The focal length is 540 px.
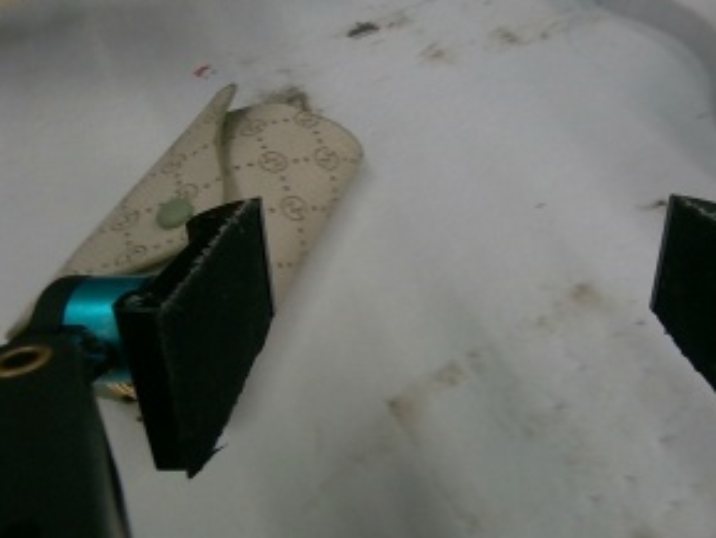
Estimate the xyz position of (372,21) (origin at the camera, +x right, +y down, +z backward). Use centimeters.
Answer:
(0.8, -12.7, -27.3)

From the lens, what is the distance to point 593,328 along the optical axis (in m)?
0.155

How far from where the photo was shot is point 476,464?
137 millimetres

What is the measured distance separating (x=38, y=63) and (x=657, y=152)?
0.947ft

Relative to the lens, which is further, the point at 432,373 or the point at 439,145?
the point at 439,145

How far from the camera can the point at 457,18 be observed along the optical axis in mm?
266

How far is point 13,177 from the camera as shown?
23.0 cm

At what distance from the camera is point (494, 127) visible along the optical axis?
21.4 centimetres

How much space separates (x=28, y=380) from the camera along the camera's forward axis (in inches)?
2.77

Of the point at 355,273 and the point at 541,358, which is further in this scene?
the point at 355,273

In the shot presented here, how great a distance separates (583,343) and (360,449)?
71 millimetres

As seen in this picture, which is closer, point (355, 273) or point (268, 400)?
point (268, 400)

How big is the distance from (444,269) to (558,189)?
5.5cm

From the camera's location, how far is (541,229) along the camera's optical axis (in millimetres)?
180

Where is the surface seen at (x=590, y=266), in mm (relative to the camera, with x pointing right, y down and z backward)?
(76, -1, -168)

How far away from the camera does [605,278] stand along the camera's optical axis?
0.541 feet

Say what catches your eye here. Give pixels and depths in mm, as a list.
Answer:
- pouch [231,187]: 173 mm

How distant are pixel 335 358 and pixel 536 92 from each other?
147 mm
